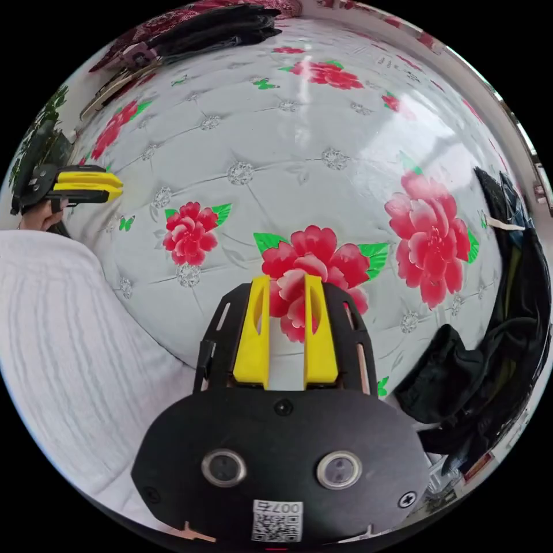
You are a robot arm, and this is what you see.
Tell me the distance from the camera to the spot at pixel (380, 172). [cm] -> 16.7
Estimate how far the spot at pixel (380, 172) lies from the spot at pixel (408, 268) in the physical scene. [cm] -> 13.7
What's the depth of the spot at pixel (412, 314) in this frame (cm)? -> 18.3
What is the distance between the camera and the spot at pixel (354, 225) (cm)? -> 17.8
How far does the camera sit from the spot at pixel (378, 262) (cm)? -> 17.9
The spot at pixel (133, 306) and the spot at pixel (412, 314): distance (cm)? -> 41.4
